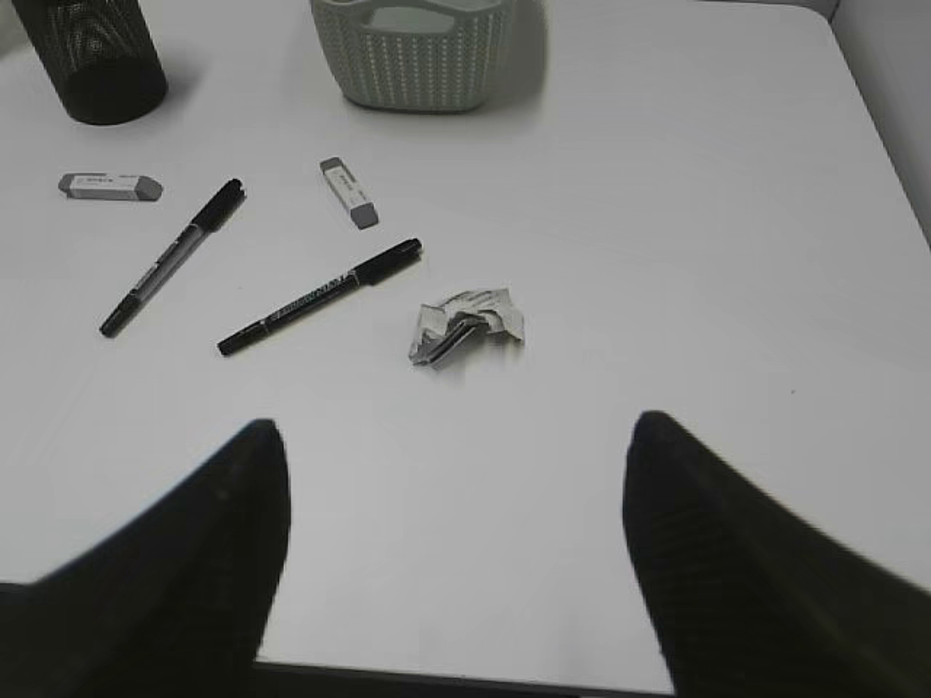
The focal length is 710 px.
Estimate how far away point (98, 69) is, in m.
0.507
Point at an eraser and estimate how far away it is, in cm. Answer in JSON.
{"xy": [344, 185], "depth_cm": 48.7}
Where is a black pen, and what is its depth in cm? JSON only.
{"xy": [380, 268], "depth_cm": 44.5}
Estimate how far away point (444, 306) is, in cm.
42.5
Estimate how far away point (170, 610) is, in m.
0.075
